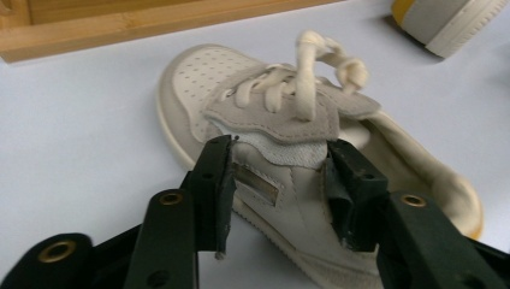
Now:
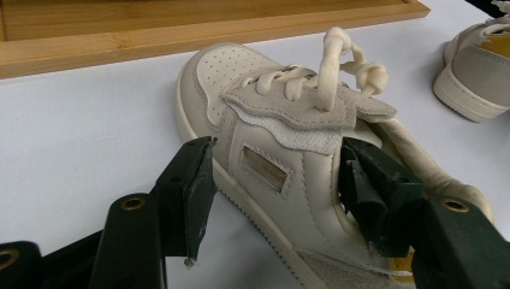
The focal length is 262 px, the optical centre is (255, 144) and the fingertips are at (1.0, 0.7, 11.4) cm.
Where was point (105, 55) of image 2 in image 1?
[116, 35]
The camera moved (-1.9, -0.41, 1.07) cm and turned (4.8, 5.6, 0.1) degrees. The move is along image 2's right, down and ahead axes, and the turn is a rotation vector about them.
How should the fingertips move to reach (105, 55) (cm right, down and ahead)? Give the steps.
Match in image 1: (116, 35)
Lens distortion: small
Corrected for the turn = (116, 35) rotated by (-4.8, -5.6, -0.1) degrees = (86, 55)
Disparity in x = 86 − 105 = -19 px
Pixels from centre = 86 − 255 = -169 px
Depth = (focal length × move right − pixels from centre × move ahead) ÷ disparity = (262 × (-1.9) − (-169) × 1.07) ÷ (-19) = (-497.8 − (-180.83)) ÷ (-19) = -316.97 ÷ (-19) = 16.7 cm
Right of the camera = (x − centre x) × depth ÷ focal length = (105 − 255) × 16.7 ÷ 262 = -9.6 cm
Down from the camera = (y − centre y) × depth ÷ focal length = (55 − 144) × 16.7 ÷ 262 = -5.7 cm
From the fingertips = (right, down, depth) − fingertips = (-9.6, -5.7, 16.7) − (1.0, 0.7, 11.4) = (-10.6, -6.4, 5.3) cm
Between the fingers? no
